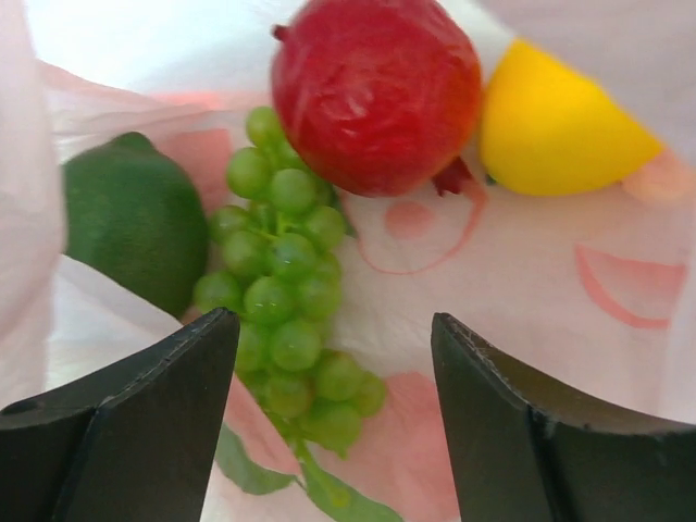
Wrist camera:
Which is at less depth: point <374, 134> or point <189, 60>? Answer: point <374, 134>
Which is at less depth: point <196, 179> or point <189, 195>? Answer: point <189, 195>
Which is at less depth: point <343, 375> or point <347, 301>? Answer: point <343, 375>
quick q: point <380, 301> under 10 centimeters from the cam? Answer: no
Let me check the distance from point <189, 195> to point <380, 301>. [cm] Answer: 9.1 centimeters
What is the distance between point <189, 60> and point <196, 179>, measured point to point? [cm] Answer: 6.0 centimeters
